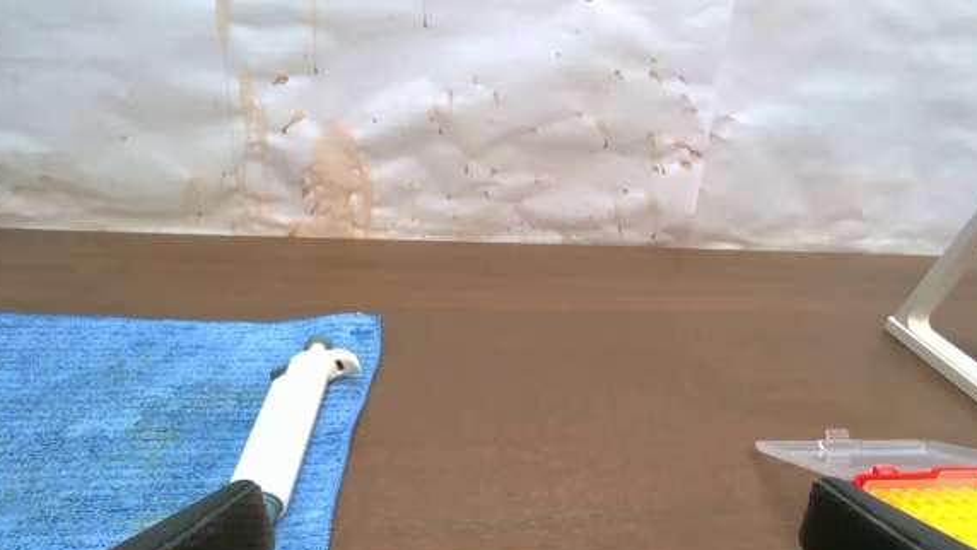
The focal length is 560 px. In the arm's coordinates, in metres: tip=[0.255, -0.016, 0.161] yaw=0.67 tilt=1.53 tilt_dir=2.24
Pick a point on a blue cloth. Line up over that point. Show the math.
Blue cloth: pixel (127, 395)
Spot straight below the gripper: below the picture
Error right in the picture: about -0.258 m
Error up in the picture: about 0.201 m
Picture right, in the arm's axes = (cos(yaw), sin(yaw)) = (cos(0.67), sin(0.67)) = (0.784, 0.621)
Picture up, in the arm's axes = (-sin(yaw), cos(yaw)) = (-0.621, 0.784)
Move = error right * picture right + error up * picture up = -0.258 * (0.784, 0.621) + 0.201 * (-0.621, 0.784) = (-0.327, -0.003) m
Goal = tip + move = (0.255, -0.016) + (-0.327, -0.003) = (-0.072, -0.019) m
Distance to move = sqrt((-0.327)^2 + (-0.003)^2) = 0.327 m
Lined up already (within 0.02 m)? 0.327 >= 0.02, so no
